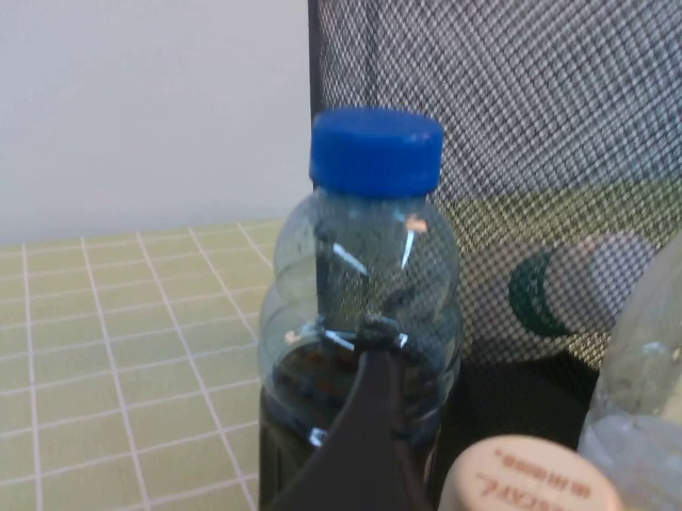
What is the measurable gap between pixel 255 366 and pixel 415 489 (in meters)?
0.360

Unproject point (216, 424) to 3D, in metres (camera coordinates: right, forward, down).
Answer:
(-0.069, 0.374, 0.093)

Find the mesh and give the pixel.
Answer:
[570, 287]

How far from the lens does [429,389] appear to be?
0.219 meters

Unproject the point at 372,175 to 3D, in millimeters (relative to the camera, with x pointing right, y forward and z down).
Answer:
(10, 180, -25)

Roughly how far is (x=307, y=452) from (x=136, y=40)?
0.440 metres

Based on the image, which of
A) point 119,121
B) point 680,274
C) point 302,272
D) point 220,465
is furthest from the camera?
point 119,121

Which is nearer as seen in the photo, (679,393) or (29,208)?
(679,393)

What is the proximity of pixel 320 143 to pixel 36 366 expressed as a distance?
31.4 centimetres

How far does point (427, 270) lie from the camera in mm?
202

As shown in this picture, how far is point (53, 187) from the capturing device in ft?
1.895

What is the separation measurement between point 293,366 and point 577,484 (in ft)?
0.362

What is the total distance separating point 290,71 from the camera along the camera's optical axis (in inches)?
23.78

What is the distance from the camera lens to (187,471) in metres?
0.340

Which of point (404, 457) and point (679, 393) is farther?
point (679, 393)

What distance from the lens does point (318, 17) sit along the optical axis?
0.279 m

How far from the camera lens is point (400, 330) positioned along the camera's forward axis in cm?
20.6

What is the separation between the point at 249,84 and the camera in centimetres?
59.6
